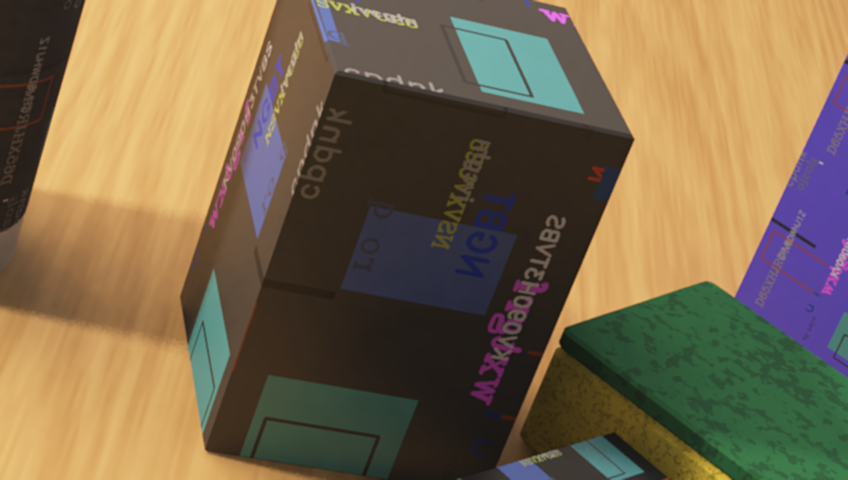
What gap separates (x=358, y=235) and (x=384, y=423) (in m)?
0.057

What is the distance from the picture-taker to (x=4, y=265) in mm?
602

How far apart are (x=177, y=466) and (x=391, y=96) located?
11.0 cm

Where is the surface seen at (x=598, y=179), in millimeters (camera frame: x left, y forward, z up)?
(-42, 538, 15)

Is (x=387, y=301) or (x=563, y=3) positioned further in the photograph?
(x=563, y=3)

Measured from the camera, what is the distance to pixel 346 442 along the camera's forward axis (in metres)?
0.567

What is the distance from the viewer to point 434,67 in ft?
1.738

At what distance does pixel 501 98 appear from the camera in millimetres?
527

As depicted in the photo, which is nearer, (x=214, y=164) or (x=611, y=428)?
(x=611, y=428)

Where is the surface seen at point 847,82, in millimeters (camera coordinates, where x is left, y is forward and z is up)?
(-126, 665, 47)

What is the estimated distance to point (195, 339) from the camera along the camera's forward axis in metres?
0.591

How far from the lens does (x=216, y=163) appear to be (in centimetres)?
69.4

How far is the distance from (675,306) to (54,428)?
0.596ft

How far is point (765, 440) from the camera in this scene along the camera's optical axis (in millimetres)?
579

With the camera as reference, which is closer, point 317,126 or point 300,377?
point 317,126

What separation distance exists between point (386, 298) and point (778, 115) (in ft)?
1.224

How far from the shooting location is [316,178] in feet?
1.718
